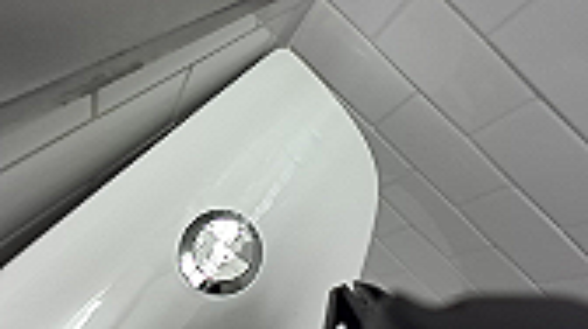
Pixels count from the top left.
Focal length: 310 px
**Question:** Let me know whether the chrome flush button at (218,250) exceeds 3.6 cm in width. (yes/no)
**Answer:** Yes.

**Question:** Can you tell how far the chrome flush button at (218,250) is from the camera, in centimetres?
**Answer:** Along the camera's viewing axis, the chrome flush button at (218,250) is 22.1 cm out.

